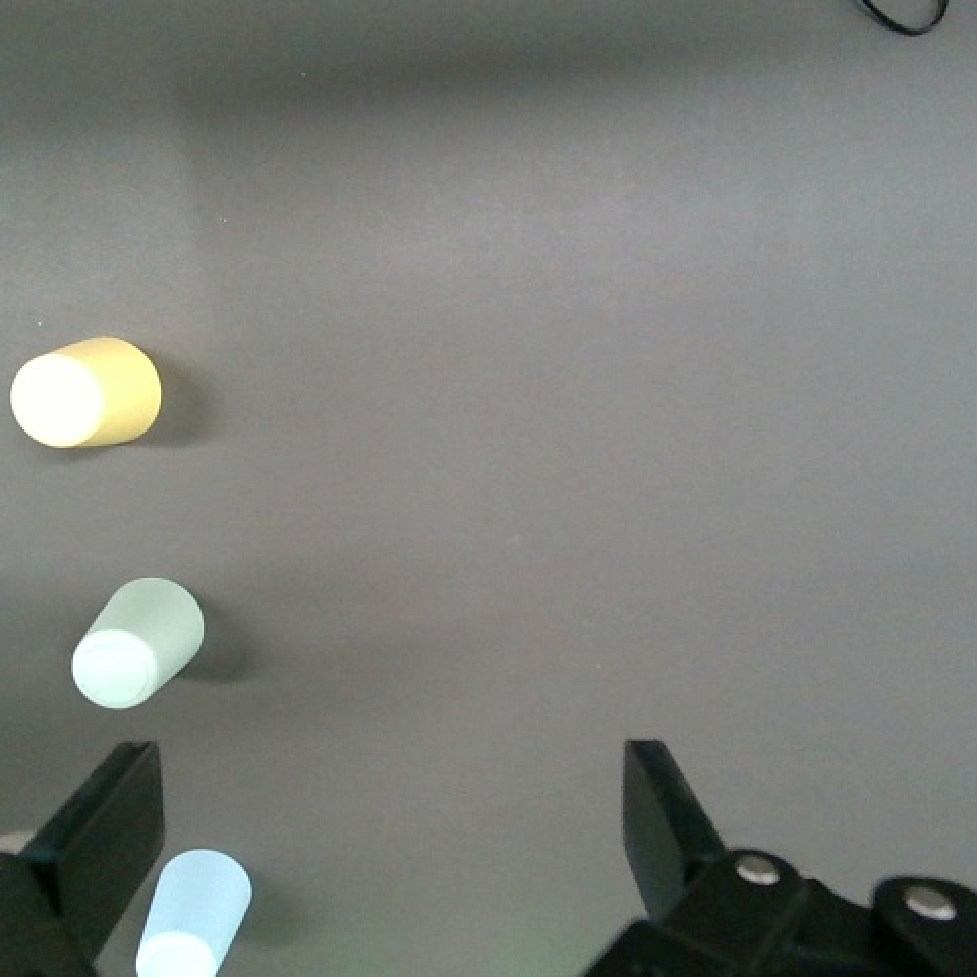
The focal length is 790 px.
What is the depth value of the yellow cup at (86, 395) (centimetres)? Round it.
48 cm

